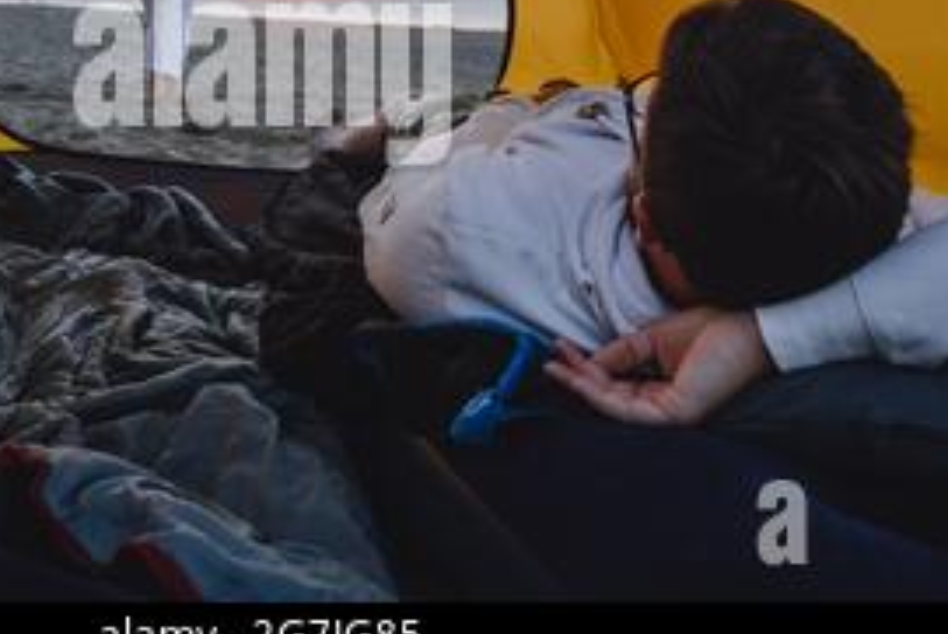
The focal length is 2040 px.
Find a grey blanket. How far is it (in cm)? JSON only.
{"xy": [40, 376], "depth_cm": 201.2}
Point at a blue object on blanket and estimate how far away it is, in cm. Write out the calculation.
Location: (498, 394)
Edge pixels: (463, 443), (536, 334)
Apparent span = sqrt((536 - 463)**2 + (443 - 334)**2) = 131 px
True span ~ 11.3 cm
Distance from the camera = focal length * true span / apparent span = 2040 * 11.3 / 131 = 176.0 cm
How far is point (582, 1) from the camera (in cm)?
298.6
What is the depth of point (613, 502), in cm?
166.4
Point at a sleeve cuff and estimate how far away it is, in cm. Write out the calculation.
Location: (816, 327)
Edge pixels: (760, 334), (865, 324)
Apparent span = sqrt((865 - 760)**2 + (334 - 324)**2) = 105 px
True span ~ 8.9 cm
Distance from the camera = focal length * true span / apparent span = 2040 * 8.9 / 105 = 172.9 cm
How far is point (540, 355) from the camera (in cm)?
179.5
